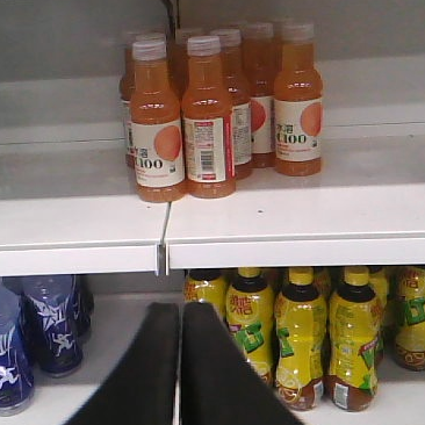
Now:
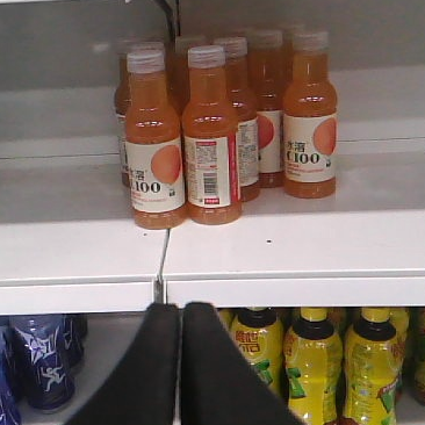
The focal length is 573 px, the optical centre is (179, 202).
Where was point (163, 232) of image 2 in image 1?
[164, 205]
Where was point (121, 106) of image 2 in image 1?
[126, 92]
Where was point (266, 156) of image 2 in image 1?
[258, 138]
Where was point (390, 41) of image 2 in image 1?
[373, 33]
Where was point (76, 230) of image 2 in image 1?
[85, 204]
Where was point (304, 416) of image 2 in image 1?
[294, 372]
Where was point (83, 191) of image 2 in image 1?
[90, 171]
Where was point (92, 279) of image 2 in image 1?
[101, 243]
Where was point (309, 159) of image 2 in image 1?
[297, 140]
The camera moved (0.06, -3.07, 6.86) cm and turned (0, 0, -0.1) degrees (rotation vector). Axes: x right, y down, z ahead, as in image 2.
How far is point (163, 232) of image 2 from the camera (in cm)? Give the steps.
In image 1: (164, 205)
Lens distortion: small
Corrected for the turn = (164, 205) rotated by (0, 0, 0.1) degrees = (164, 205)
Shift in y = 205 − 232 = -27 px
Pixels from centre = 205 − 202 = 3 px
Depth = (focal length × move down − pixels from centre × move ahead) / shift = (573 × (-3.07) − 3 × 6.86) / (-27) = (-1759.11 − 20.58) / (-27) = -1779.69 / (-27) = 65.9 cm
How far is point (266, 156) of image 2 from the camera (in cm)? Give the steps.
In image 1: (258, 138)
Lens distortion: small
Corrected for the turn = (258, 138) rotated by (0, 0, 0.1) degrees = (258, 138)
Shift in y = 138 − 156 = -18 px
Pixels from centre = 138 − 202 = -64 px
Depth = (focal length × move down − pixels from centre × move ahead) / shift = (573 × (-3.07) − (-64) × 6.86) / (-18) = (-1759.11 − (-439.04)) / (-18) = -1320.07 / (-18) = 73.3 cm
